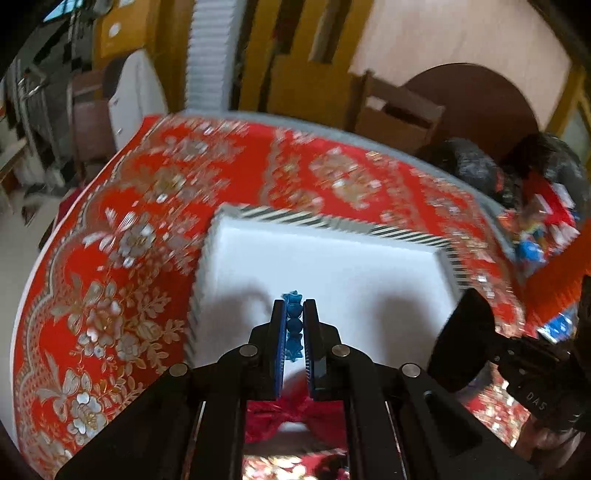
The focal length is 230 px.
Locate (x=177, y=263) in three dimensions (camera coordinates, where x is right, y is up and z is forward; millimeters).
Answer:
(-124, -16, 215)

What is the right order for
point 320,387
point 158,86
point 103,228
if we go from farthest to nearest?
point 158,86, point 103,228, point 320,387

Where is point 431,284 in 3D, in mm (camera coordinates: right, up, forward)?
(189, -51, 274)

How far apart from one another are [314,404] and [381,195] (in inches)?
13.45

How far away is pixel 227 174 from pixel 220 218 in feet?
0.391

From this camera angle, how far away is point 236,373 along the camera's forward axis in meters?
0.069

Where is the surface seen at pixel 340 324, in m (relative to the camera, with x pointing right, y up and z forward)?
(0.043, -0.075, 0.214)

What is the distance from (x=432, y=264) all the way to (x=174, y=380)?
1.122 feet

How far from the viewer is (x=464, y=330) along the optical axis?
14.7 centimetres

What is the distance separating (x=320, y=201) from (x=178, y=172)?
22.1 cm

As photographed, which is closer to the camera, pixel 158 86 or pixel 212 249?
pixel 212 249

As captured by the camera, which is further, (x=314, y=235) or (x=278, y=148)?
(x=278, y=148)

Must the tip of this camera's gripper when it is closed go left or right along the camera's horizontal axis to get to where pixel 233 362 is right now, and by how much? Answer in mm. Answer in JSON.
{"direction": "left", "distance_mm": 23}

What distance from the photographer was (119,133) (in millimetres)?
569

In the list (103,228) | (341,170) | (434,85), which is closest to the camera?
(103,228)

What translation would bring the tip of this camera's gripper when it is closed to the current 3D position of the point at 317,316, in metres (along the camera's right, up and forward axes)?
(0.010, 0.003, -0.027)

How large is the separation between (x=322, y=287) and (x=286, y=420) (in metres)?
0.137

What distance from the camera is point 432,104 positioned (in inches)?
26.67

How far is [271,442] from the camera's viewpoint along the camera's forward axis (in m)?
0.133

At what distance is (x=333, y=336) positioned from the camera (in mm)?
91

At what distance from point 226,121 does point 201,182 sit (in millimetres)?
202

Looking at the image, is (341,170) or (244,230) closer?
(244,230)

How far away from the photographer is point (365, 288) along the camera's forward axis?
0.245m

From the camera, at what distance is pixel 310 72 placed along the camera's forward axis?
2.273 feet

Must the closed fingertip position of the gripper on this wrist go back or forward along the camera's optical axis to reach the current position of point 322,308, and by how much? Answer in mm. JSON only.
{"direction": "forward", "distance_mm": 90}

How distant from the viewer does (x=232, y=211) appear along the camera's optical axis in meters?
0.233

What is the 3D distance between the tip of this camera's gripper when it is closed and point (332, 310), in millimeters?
102
